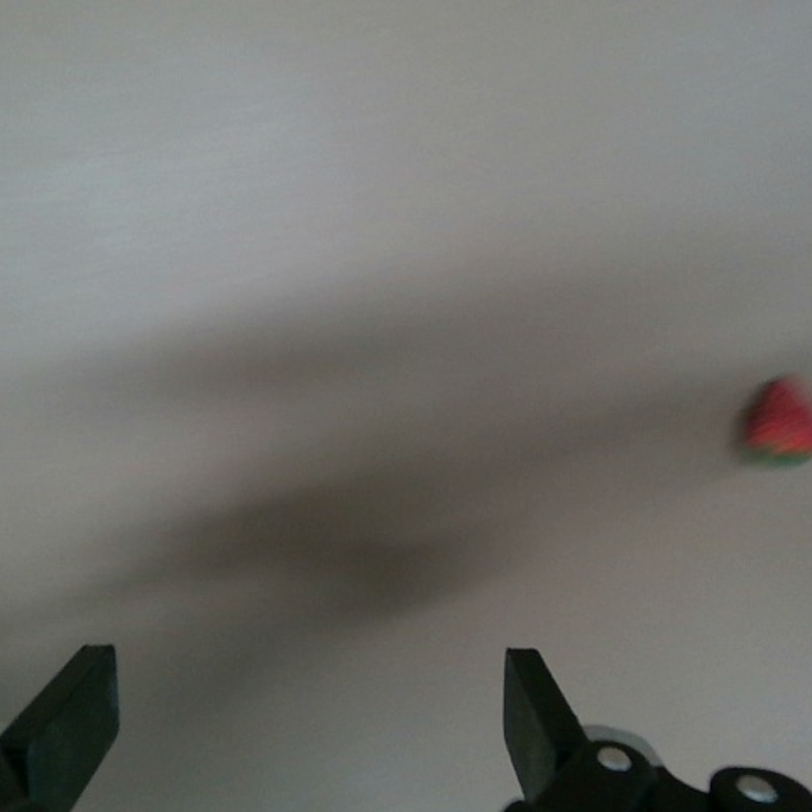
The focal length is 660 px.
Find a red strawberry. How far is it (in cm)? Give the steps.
Position in the image: (785, 427)
Edge pixels: (760, 395), (806, 457)
Apparent span = sqrt((806 - 760)**2 + (457 - 395)**2) = 77 px
Physical span ~ 3.6 cm
Distance from the camera = focal length * physical span / apparent span = 660 * 3.6 / 77 = 30.9 cm
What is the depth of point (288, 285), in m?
0.252
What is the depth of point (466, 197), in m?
0.256
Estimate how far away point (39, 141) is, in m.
0.226
